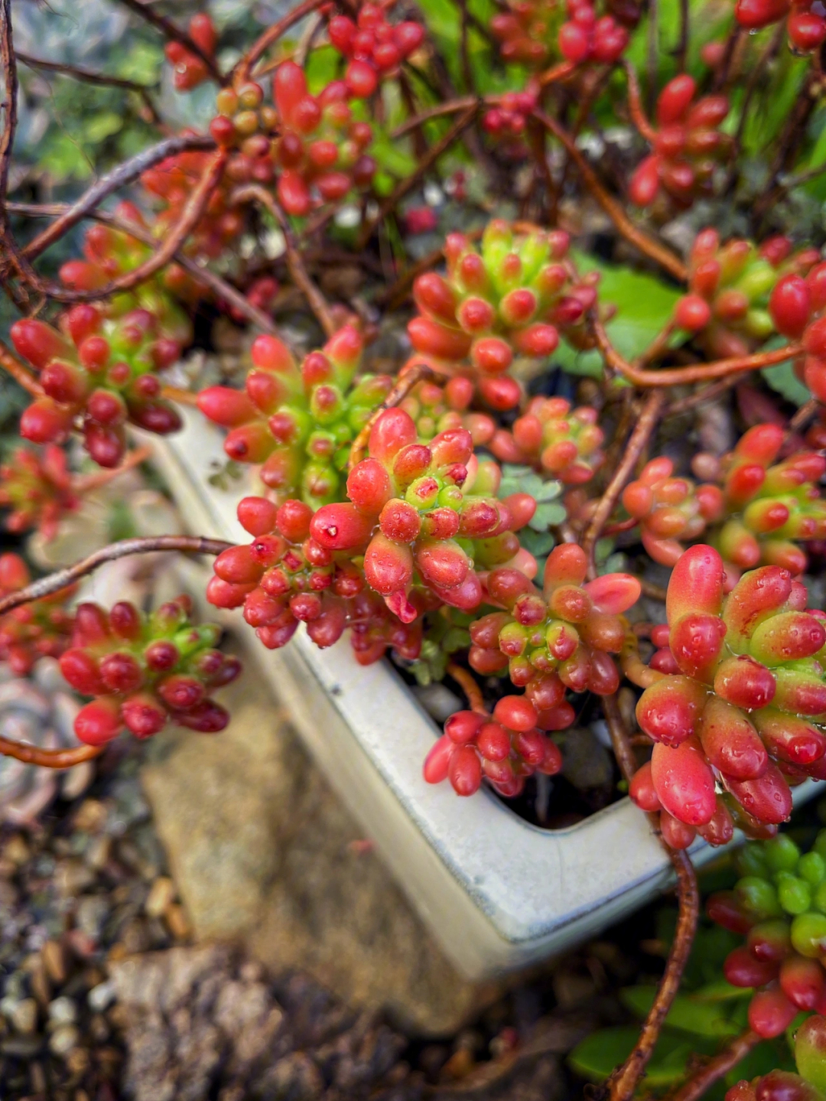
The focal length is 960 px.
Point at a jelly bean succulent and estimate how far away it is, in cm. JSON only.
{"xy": [297, 414], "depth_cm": 22.3}
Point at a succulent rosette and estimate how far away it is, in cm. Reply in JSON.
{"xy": [422, 516], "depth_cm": 19.0}
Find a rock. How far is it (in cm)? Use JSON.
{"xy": [294, 869], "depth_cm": 32.3}
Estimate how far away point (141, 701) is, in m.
0.223
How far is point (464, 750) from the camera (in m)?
0.213
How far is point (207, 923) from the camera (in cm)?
31.0
